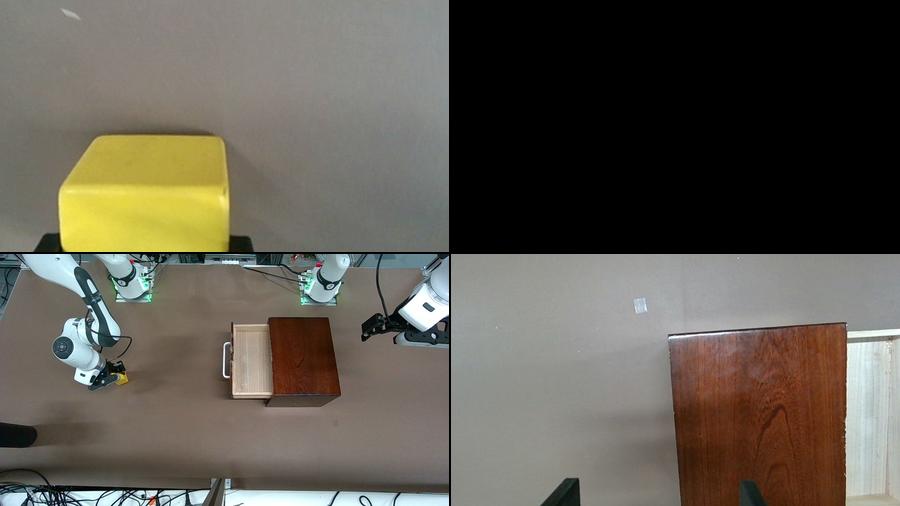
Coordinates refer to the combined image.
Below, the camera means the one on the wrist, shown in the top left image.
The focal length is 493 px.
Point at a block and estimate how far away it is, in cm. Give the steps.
Location: (149, 236)
Opposite edges: (60, 235), (229, 235)
Apparent size = 229 - 60 = 169 px
Real size ~ 4.9 cm
Depth = focal length * real size / apparent size = 493 * 4.9 / 169 = 14.3 cm
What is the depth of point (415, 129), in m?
0.184
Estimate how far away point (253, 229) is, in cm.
19.6
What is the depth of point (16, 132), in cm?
19.3
